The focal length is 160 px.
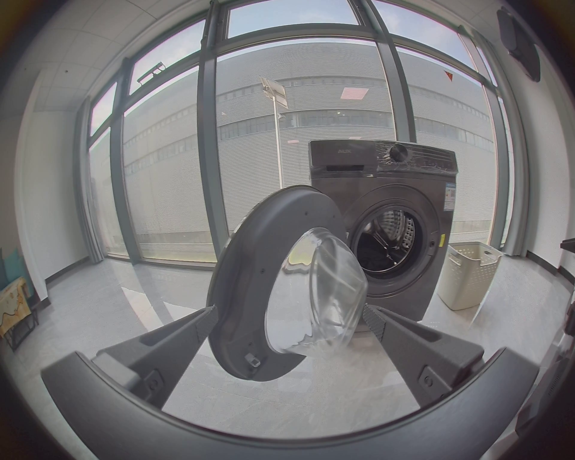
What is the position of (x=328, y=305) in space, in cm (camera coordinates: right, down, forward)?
(6.9, 12.7, 24.0)

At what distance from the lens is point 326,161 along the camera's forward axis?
17.47 inches

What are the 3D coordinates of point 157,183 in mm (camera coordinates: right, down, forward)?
(-1299, -468, 1252)

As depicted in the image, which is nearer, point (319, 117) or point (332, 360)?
point (332, 360)

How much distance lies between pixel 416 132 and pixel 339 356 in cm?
140.5

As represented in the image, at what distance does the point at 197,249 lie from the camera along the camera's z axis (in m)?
1.404

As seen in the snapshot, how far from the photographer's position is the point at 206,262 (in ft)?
4.645

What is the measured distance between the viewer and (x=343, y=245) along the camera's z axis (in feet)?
1.098

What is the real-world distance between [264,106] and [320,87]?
444 millimetres

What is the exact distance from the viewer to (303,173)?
1093 mm

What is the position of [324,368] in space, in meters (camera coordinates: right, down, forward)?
(0.153, 0.571, 0.497)

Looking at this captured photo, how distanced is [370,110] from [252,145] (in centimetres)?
93.1

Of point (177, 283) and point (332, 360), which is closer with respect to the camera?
point (332, 360)

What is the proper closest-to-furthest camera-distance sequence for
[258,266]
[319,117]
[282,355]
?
[258,266]
[282,355]
[319,117]

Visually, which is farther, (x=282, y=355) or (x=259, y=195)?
(x=259, y=195)

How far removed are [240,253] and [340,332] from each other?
0.236m

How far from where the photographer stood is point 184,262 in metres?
1.448

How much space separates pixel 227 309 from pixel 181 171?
1.462 metres

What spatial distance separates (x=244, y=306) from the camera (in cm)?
18.8

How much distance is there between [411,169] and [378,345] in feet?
2.456

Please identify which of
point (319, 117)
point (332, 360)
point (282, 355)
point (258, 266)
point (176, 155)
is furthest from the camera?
point (176, 155)

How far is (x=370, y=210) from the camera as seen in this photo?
48.1cm

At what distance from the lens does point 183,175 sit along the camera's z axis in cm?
119.2
